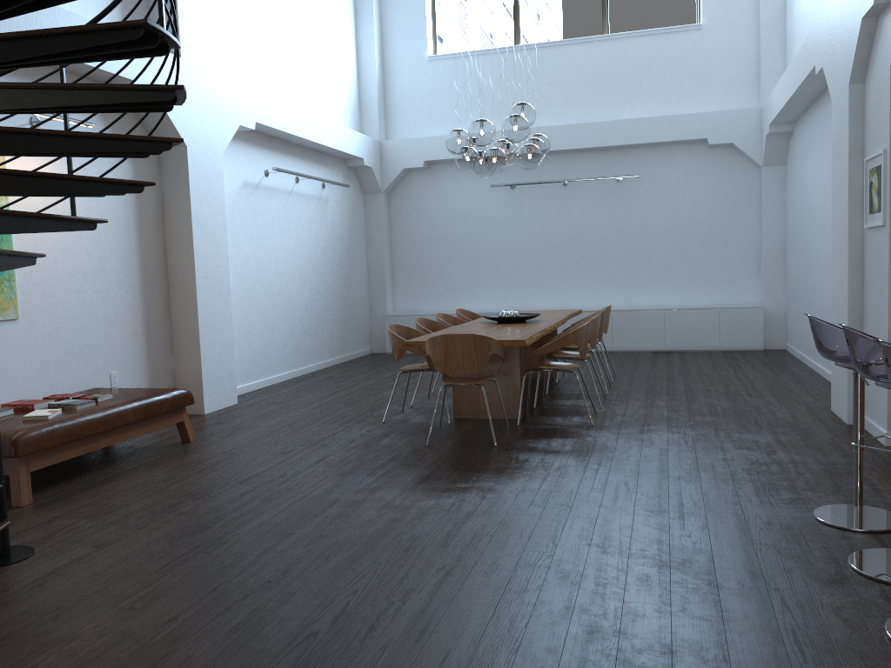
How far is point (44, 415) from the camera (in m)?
5.01
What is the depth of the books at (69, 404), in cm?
534.9
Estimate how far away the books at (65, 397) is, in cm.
572.1
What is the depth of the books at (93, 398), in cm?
561.9
